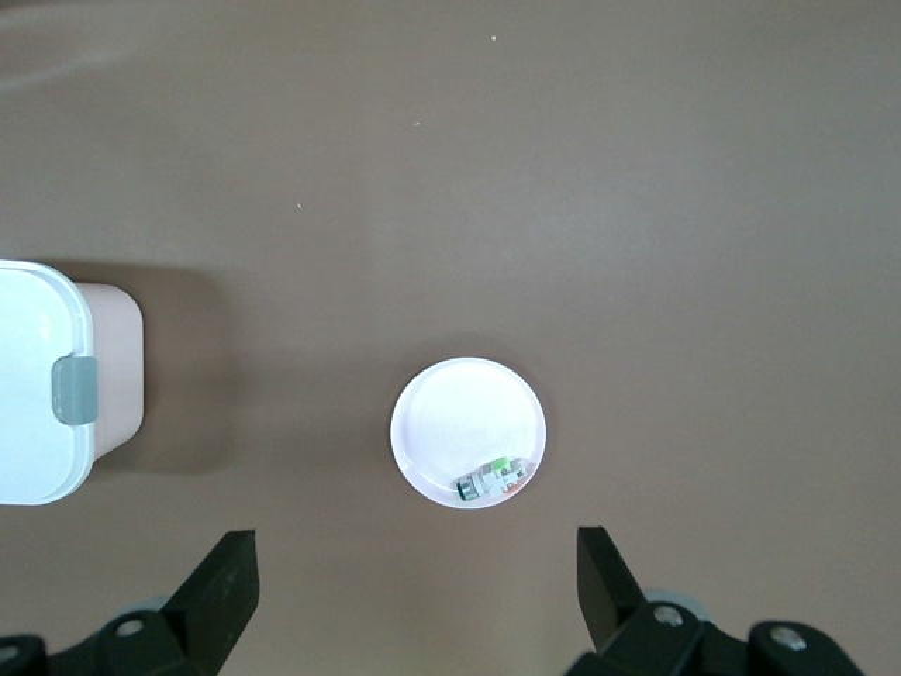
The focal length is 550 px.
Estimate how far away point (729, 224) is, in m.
0.630
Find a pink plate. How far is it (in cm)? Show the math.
Location: (468, 423)
Edges: (390, 433), (545, 433)
Size in the image = 545 − 390 = 155 px
True size ≈ 18.5 cm
Distance = focal length × true size ÷ size in the image = 550 × 18.5 ÷ 155 = 65.6 cm
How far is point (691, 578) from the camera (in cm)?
67.5
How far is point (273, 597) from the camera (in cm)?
69.5
